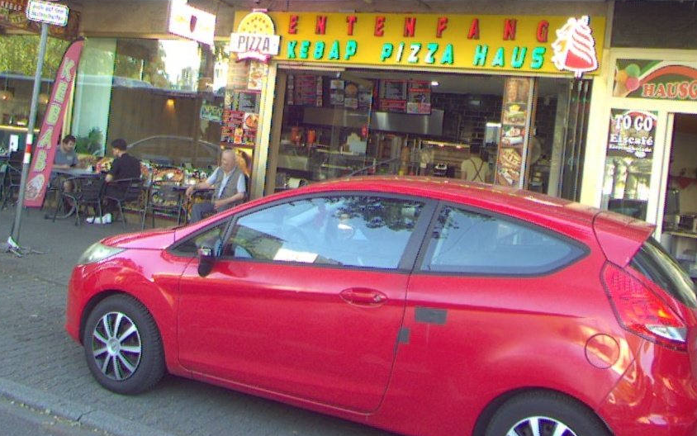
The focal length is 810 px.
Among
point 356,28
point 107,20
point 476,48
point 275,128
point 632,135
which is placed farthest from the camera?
point 107,20

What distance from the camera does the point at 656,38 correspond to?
9.06 m

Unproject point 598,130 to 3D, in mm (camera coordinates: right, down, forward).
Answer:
(2773, -957, 9309)

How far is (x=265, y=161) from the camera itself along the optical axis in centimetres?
1118

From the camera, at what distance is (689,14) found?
8.92 meters

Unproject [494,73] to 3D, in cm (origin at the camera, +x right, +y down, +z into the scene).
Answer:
(173, -166, 982)

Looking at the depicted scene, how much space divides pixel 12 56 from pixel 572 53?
13.9m

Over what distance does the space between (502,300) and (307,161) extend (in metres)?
11.1

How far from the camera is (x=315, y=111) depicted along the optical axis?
653 inches

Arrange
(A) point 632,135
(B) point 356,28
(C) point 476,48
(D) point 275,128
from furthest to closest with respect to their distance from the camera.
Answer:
(D) point 275,128 > (B) point 356,28 > (C) point 476,48 > (A) point 632,135

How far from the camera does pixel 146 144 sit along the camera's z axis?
1386 centimetres

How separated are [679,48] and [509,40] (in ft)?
5.97

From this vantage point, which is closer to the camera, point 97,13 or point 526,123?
point 526,123

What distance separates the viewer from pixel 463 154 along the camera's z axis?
15.8 m

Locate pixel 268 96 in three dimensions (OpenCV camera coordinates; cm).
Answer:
(-112, -163, 1119)

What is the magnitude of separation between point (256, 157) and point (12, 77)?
1293 centimetres

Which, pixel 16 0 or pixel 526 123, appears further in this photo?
pixel 16 0

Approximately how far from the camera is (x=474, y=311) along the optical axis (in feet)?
13.1

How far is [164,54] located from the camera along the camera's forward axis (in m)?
12.1

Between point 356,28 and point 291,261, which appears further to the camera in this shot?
point 356,28

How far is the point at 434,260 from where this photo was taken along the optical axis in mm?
4190

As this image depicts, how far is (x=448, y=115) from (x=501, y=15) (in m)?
6.45

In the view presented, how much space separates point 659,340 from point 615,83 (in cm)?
593
